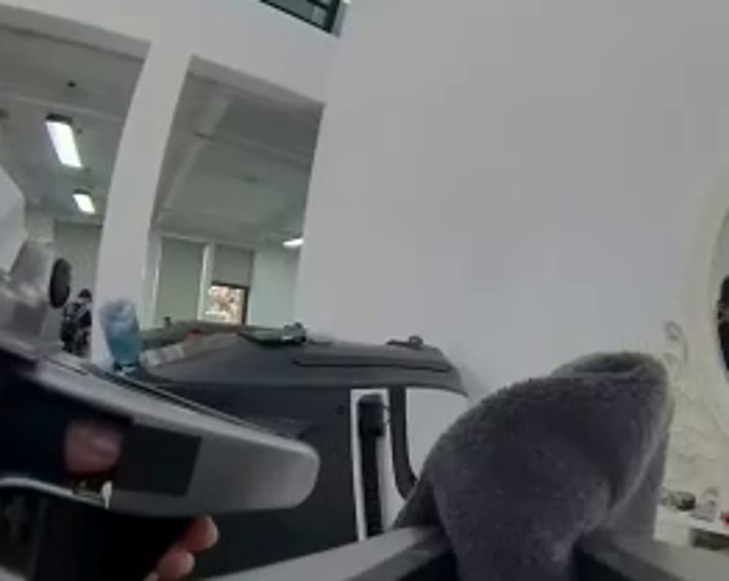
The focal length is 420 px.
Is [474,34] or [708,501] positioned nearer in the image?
[708,501]

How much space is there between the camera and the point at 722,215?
0.555m

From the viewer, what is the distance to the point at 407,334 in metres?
1.411

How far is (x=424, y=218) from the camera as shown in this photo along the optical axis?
4.594 ft

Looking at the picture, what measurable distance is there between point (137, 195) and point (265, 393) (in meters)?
1.722

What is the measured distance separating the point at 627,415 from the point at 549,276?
920 millimetres

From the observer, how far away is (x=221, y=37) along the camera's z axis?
212.8 cm

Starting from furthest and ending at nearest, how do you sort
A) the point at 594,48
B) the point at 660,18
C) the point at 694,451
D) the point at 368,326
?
the point at 368,326, the point at 594,48, the point at 660,18, the point at 694,451

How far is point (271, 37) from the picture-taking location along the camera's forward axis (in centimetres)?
225.7

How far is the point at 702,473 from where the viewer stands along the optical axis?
1.718 ft

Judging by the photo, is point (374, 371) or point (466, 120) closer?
point (374, 371)

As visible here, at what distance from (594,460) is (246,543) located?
66.3 cm

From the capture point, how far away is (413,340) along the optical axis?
43.18 inches

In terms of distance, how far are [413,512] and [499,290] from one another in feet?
3.340

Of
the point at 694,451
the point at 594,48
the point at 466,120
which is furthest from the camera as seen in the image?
the point at 466,120

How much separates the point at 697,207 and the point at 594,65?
470 mm

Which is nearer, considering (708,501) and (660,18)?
(708,501)

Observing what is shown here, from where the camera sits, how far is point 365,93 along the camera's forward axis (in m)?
1.966

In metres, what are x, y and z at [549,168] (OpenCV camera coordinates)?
(0.436, -0.314, 0.950)

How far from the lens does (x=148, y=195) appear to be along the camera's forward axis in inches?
79.34

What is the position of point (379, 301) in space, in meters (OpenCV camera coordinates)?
(0.054, 0.041, 1.596)

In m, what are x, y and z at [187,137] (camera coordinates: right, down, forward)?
(-1.376, -1.143, 3.267)

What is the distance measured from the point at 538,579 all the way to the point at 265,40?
104.81 inches
